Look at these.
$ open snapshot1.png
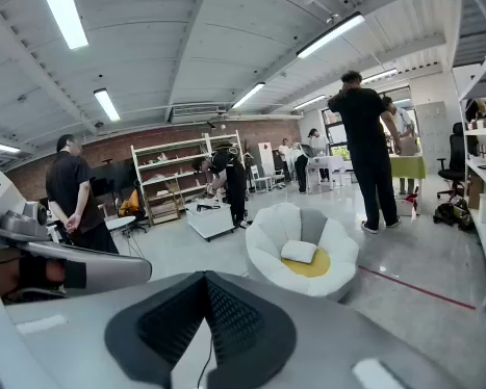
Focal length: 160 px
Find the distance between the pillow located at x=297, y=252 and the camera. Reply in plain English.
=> About 1.12 m from the camera.
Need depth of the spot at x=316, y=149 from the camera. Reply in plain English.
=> The depth is 4.25 m.
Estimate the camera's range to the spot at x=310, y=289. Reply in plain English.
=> Somewhere near 0.82 m.
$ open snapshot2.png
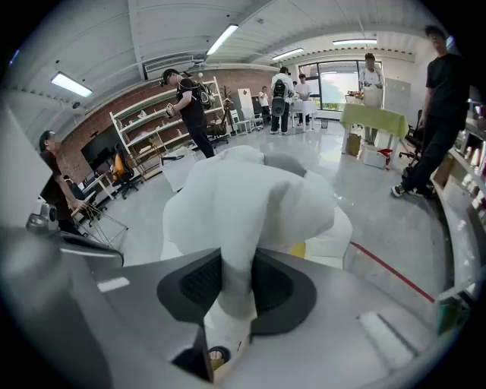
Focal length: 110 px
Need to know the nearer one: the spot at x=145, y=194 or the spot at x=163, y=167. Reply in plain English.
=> the spot at x=163, y=167
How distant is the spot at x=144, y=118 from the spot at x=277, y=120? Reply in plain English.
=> Somewhere around 3.43 m.
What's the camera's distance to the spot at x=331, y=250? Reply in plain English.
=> It's roughly 0.38 m from the lens.
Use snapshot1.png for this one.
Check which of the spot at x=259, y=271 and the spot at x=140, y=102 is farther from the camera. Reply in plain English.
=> The spot at x=140, y=102, it's more distant.
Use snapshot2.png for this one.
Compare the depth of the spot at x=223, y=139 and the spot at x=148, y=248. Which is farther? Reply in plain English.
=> the spot at x=223, y=139
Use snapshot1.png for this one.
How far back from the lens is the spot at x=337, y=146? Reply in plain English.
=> The camera is 6.12 m from the spot at x=337, y=146.
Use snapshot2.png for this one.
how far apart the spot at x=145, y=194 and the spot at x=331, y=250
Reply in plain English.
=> Just about 2.68 m.
